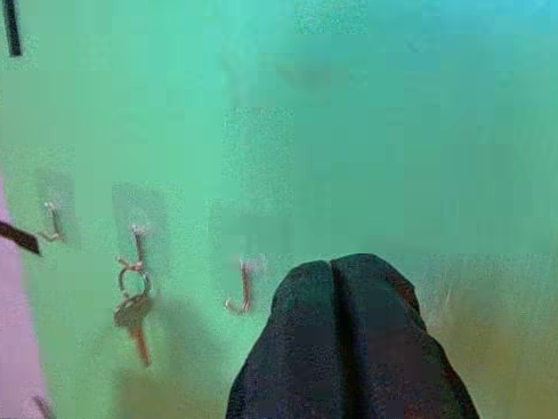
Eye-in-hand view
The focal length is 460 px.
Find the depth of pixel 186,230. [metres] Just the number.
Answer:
0.24
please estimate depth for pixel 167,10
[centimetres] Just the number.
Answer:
21
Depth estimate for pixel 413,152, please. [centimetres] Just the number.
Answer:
15
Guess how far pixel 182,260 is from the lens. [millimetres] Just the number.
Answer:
245
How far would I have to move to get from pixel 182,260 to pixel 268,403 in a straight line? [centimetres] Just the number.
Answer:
19
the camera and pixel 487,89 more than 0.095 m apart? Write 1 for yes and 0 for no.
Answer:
1
